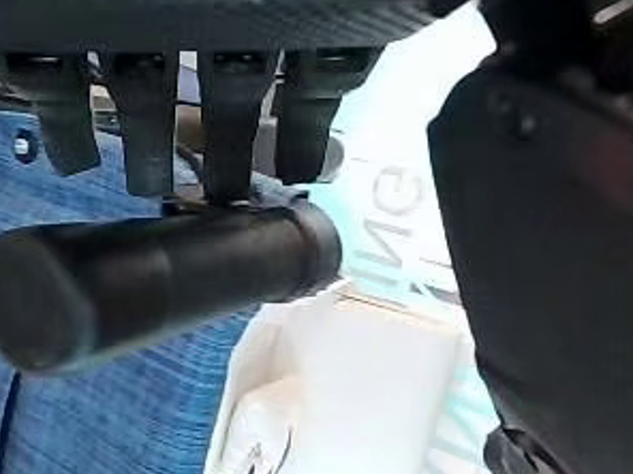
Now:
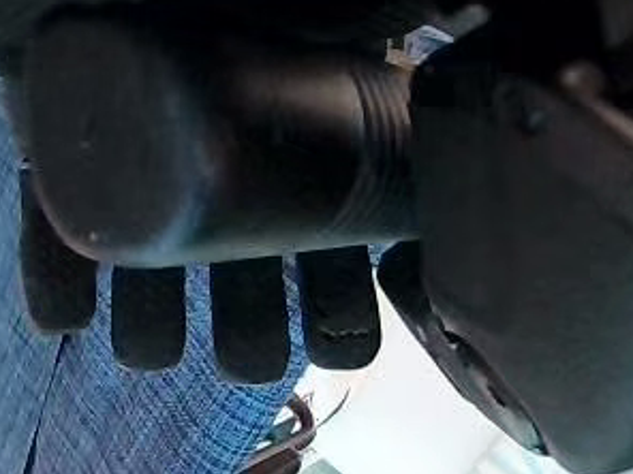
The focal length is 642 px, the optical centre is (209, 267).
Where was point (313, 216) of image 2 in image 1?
moved
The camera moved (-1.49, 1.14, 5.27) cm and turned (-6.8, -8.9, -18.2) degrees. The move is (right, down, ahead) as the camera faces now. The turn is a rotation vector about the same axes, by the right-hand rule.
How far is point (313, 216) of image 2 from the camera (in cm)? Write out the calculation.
Same point in image 1: it moved, so can't triangulate
Depth by eye ≈ 7.8 cm
